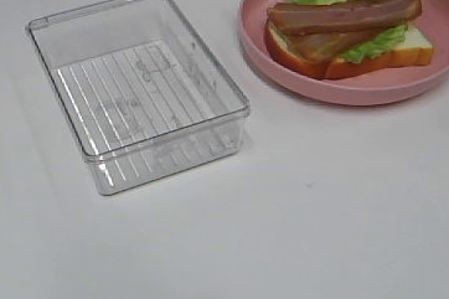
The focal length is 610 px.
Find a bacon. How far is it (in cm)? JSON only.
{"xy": [392, 8], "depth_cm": 55.4}
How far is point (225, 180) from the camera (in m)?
0.482
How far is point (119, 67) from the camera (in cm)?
57.9
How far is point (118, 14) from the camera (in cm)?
57.2
